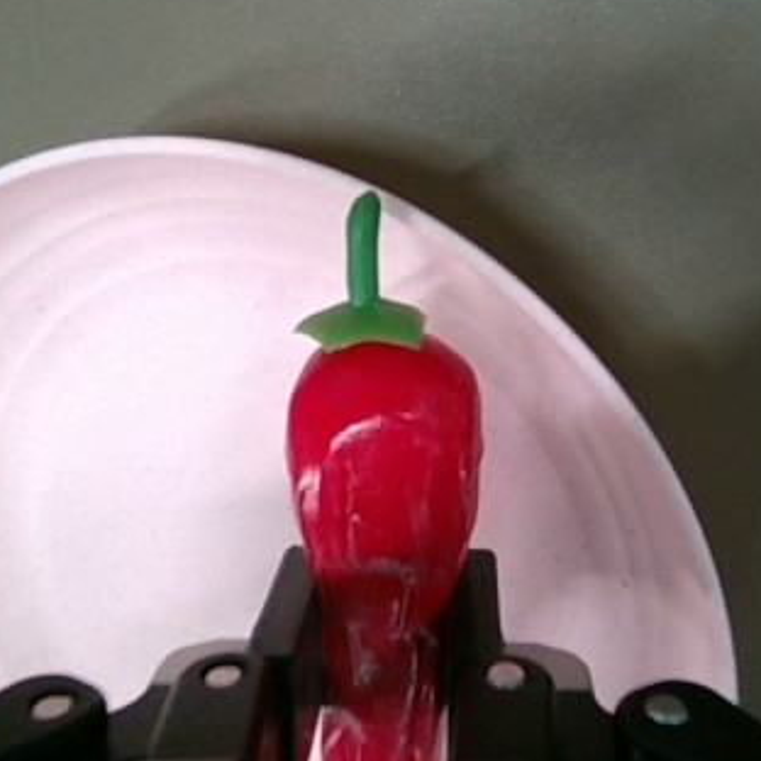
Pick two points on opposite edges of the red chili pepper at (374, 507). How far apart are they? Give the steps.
Real size ≈ 2.6 cm
Endpoints: (296, 507), (476, 507)
Size in the image = 476 - 296 = 180 px
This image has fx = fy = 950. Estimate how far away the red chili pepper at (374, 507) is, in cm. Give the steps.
Depth = focal length · real size / size in the image = 950 · 2.6 / 180 = 13.7 cm
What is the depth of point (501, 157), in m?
0.172
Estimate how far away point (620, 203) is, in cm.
16.7
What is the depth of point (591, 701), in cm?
12.0
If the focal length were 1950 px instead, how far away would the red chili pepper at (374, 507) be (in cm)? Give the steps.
Depth = focal length · real size / size in the image = 1950 · 2.6 / 180 = 28.2 cm
